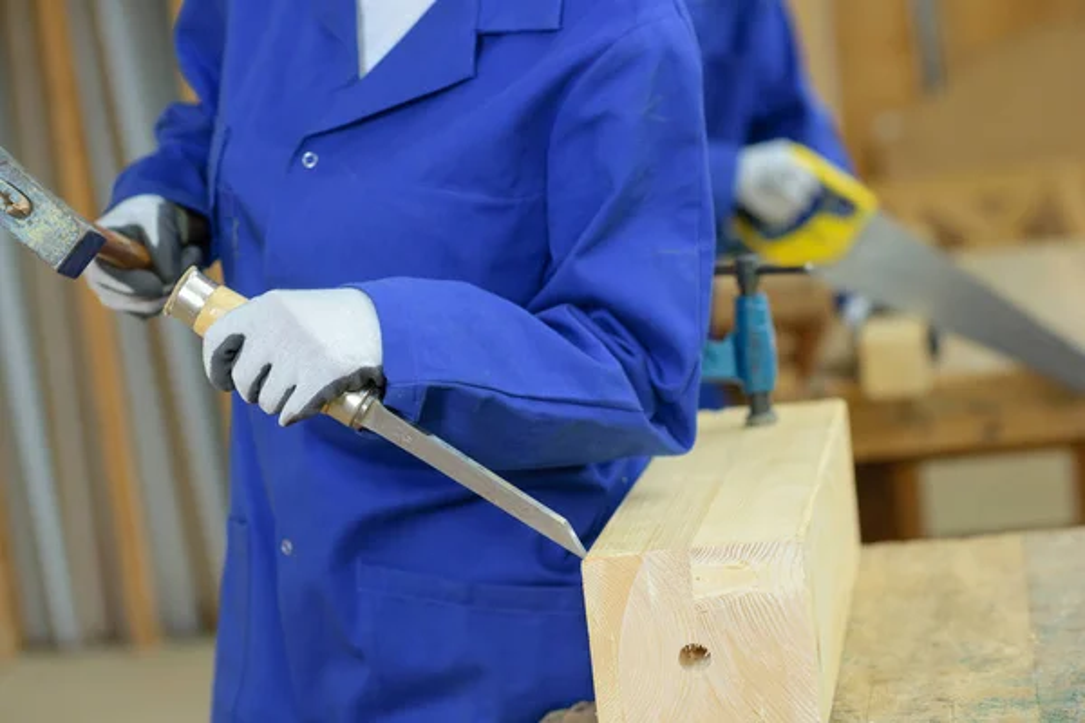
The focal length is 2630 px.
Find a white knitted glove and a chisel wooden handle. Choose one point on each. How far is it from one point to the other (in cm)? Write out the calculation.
White knitted glove: at (295, 349), depth ≈ 154.3 cm
Chisel wooden handle: at (223, 300), depth ≈ 159.4 cm
Gap across the image ≈ 5.7 cm
Depth gap = 159.4 − 154.3 = 5.1 cm
Total distance = √(gap across the image² + depth gap²) = √(5.7² + 5.1²) = 7.6 cm
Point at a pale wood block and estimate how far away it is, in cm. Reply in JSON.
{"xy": [896, 358], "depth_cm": 290.6}
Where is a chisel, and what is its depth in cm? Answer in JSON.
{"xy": [386, 423], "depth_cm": 157.4}
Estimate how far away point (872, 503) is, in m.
3.208
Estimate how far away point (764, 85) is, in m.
2.724
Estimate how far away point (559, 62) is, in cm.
167.8
